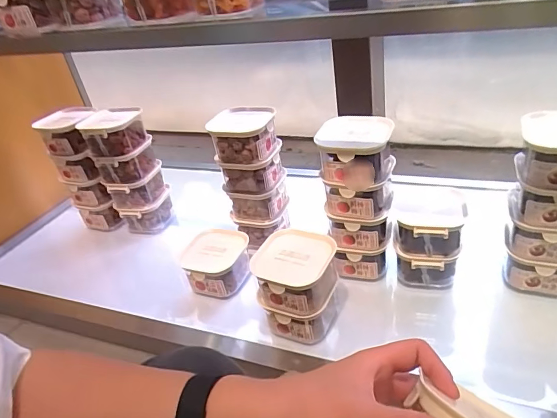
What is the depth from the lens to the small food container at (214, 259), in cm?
77.2
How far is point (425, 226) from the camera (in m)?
0.645
